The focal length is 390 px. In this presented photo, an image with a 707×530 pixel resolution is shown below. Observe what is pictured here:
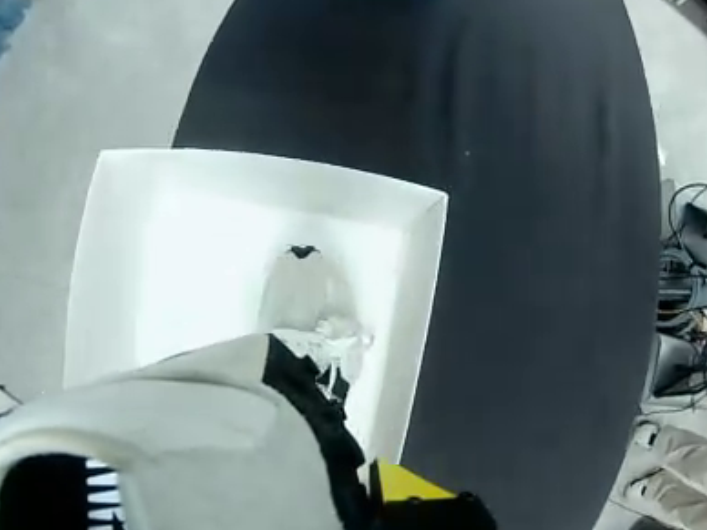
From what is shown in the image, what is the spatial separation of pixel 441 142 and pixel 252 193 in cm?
23.5

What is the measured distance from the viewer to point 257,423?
3.44 inches

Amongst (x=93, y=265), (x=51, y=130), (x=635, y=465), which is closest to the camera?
(x=93, y=265)

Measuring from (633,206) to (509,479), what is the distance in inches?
17.04

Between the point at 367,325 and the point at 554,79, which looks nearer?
the point at 367,325

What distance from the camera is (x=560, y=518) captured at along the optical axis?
1.325ft

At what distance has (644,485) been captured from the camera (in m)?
1.090

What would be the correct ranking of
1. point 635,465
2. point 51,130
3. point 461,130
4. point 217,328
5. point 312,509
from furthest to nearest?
point 635,465 > point 51,130 > point 461,130 > point 217,328 > point 312,509

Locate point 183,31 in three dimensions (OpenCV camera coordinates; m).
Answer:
(-0.295, -0.438, 0.554)

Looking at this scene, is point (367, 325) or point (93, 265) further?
point (367, 325)

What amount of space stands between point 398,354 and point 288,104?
32.6cm

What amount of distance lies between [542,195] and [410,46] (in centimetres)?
26.6

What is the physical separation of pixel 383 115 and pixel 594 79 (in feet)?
1.251

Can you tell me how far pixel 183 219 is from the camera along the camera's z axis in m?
0.418

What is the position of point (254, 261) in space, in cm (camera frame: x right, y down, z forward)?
(-11.0, -0.6, 41.9)

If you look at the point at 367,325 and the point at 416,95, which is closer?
the point at 367,325

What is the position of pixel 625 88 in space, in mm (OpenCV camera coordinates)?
(469, -330, 492)

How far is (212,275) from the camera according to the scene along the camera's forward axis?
41.4 centimetres

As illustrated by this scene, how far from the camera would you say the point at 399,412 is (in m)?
0.304

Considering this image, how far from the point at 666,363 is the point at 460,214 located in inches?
39.71

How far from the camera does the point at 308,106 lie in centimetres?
45.0

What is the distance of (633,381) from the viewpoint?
433 millimetres

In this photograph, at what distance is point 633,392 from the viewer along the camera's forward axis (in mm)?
431
